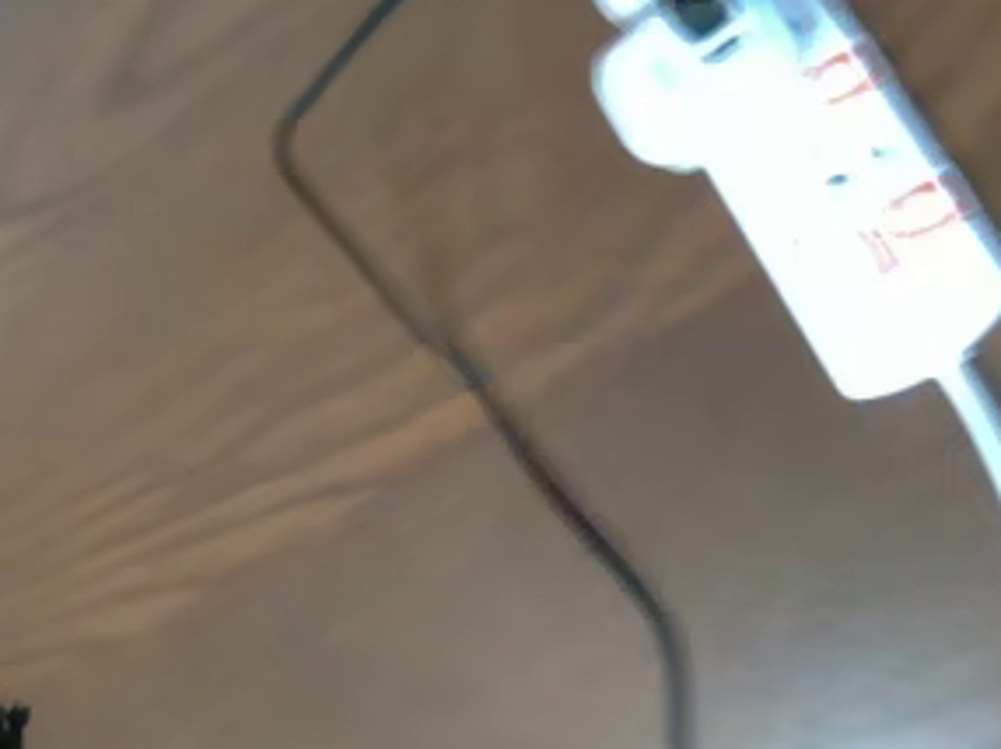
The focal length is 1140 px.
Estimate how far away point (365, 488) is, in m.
0.498
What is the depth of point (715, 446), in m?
0.429
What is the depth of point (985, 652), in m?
0.385
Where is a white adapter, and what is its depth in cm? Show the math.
Position in the image: (768, 106)
Edges: (807, 335), (983, 213)
Size in the image = √((983 − 807)² + (335 − 213)²) = 214 px
Actual size ≈ 7.1 cm
Depth = focal length × actual size / size in the image = 1140 × 7.1 / 214 = 37.8 cm
